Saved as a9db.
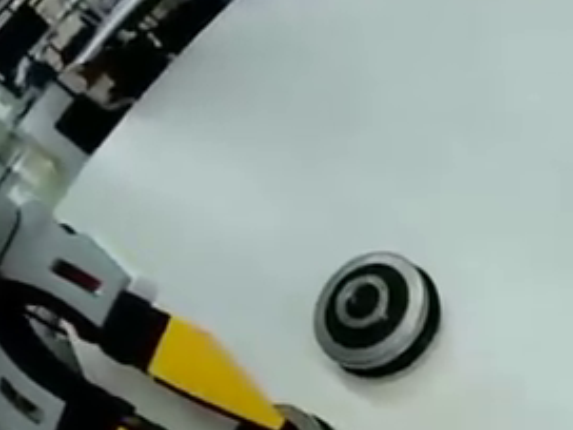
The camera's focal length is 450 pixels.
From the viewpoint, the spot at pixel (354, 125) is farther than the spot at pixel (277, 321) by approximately five centimetres.
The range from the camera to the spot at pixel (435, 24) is twenty-five centimetres.
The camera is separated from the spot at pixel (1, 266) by fifteen centimetres.
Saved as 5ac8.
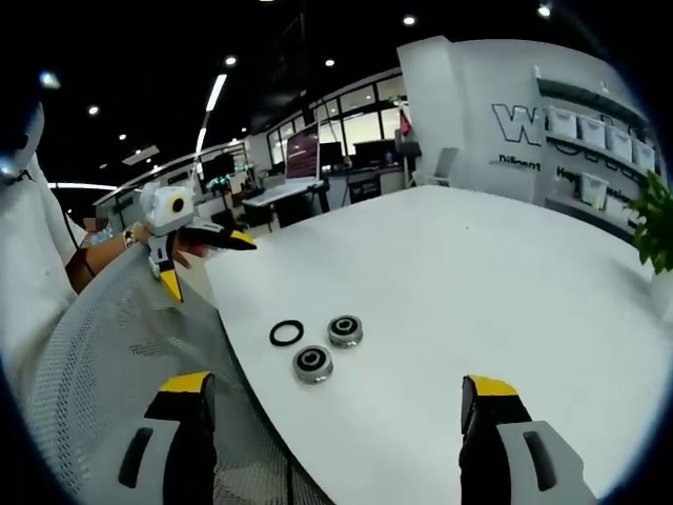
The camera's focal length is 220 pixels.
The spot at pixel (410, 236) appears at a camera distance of fifty centimetres.
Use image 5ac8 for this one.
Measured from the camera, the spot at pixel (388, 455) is thirteen centimetres away.
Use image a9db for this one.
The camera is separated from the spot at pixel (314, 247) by twenty centimetres.
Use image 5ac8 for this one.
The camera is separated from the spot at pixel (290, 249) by fifty-three centimetres.
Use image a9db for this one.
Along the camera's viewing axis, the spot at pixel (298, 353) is seventeen centimetres out.
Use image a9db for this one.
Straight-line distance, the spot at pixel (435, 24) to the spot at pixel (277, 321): twenty-one centimetres.
